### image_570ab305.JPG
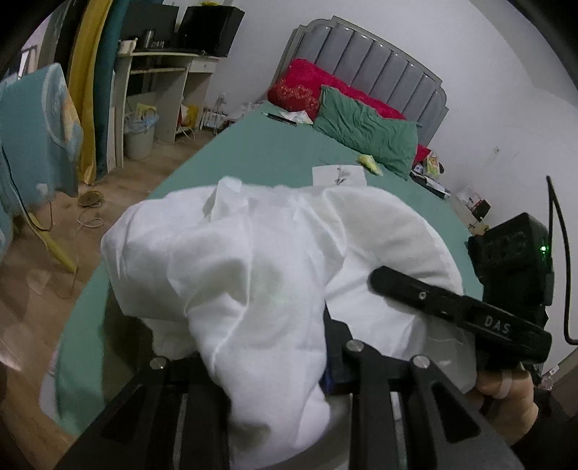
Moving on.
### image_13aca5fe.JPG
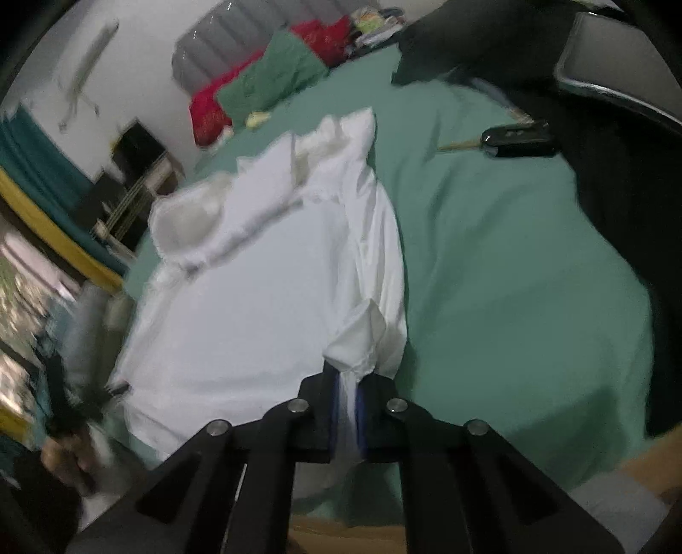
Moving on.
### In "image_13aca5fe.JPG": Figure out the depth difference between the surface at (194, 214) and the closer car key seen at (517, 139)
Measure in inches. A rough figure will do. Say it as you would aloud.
Six inches

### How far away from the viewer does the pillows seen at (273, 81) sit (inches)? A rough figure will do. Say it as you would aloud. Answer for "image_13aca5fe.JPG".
Thirty-five inches

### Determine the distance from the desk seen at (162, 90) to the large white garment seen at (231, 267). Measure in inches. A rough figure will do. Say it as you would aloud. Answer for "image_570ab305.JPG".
Sixty-eight inches

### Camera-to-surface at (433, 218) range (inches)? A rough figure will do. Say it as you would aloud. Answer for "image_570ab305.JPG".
Thirty-five inches

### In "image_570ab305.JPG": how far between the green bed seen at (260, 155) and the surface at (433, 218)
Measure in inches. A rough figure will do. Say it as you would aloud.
Thirty-three inches

